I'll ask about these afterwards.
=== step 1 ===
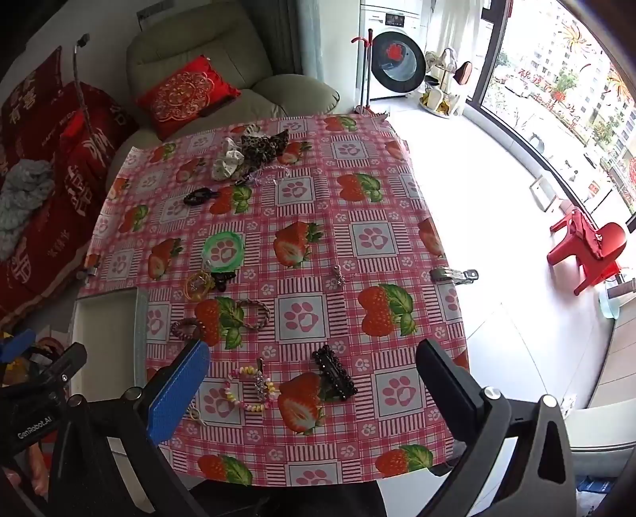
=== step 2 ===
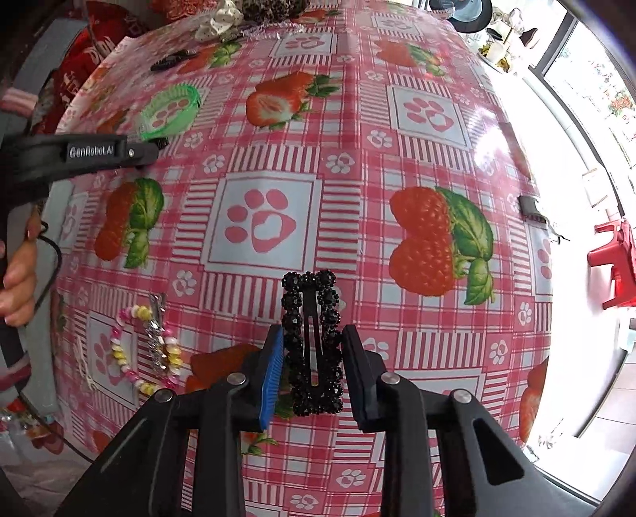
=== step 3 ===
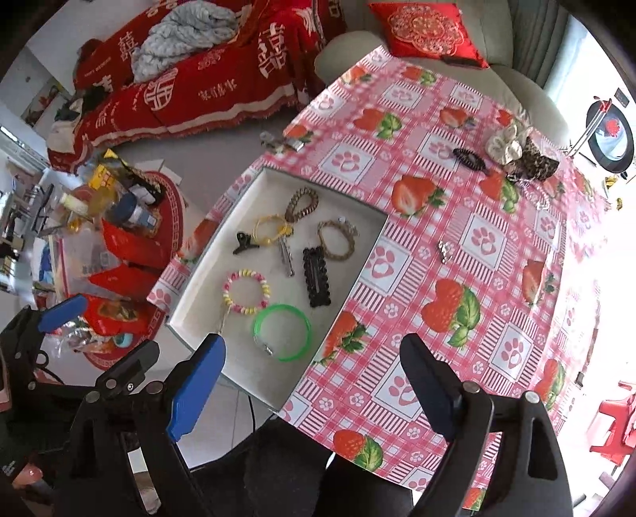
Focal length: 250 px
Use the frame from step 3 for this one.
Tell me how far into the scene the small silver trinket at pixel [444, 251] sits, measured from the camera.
31.0 centimeters
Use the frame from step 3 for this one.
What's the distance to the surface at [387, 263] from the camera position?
32.3 centimeters
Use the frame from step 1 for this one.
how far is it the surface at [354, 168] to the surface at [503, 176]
160.1 centimeters
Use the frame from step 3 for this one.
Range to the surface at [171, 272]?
35.0 centimeters
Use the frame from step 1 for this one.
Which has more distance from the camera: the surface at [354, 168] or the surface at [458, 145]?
The surface at [458, 145]
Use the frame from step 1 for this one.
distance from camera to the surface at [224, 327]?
34.4 centimeters
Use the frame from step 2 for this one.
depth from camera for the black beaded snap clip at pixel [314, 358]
11.8 centimeters
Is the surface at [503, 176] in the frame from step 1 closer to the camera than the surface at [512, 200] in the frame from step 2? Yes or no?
No
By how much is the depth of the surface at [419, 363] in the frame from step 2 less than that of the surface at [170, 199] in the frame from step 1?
33.2 centimeters
